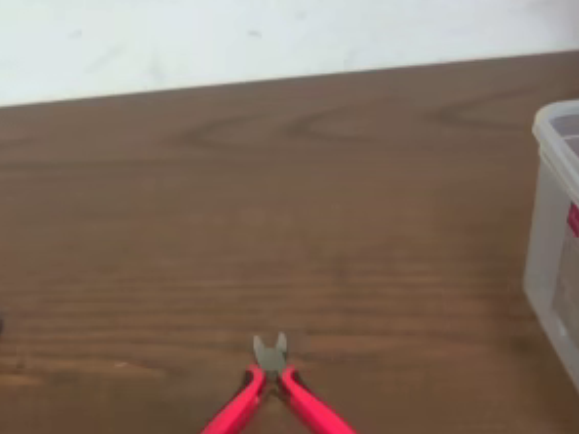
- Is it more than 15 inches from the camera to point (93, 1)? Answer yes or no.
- yes
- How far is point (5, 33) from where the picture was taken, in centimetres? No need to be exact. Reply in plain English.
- From the viewpoint of this photo, point (5, 33) is 55 centimetres away.
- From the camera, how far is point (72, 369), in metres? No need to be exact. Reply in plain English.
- From the viewpoint of this photo, point (72, 369) is 0.32 metres away.
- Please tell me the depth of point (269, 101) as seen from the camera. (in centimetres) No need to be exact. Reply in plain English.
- Point (269, 101) is at a depth of 57 centimetres.
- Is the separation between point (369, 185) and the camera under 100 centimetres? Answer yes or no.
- yes
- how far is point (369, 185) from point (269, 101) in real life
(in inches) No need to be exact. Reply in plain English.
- The direct distance between point (269, 101) and point (369, 185) works out to 6 inches.
